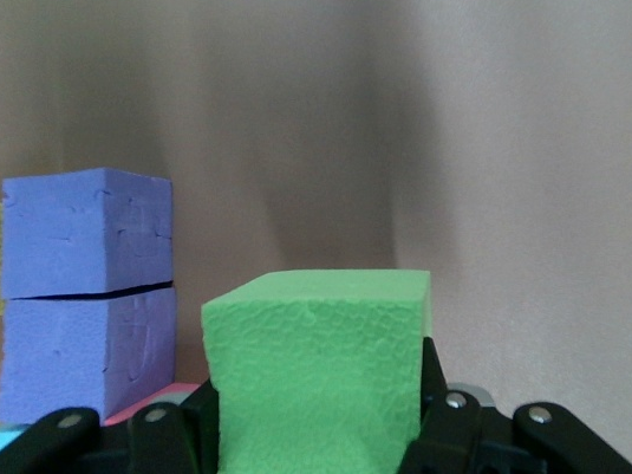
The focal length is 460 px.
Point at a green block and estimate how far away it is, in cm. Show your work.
Pixel: (314, 350)
Endpoints: (210, 371), (419, 371)
Apparent size = 419 - 210 = 209 px
Physical size: about 5.4 cm
Depth = focal length * physical size / apparent size = 460 * 5.4 / 209 = 11.9 cm
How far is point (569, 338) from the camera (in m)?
0.241
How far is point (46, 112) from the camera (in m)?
0.304
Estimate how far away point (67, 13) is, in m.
0.311
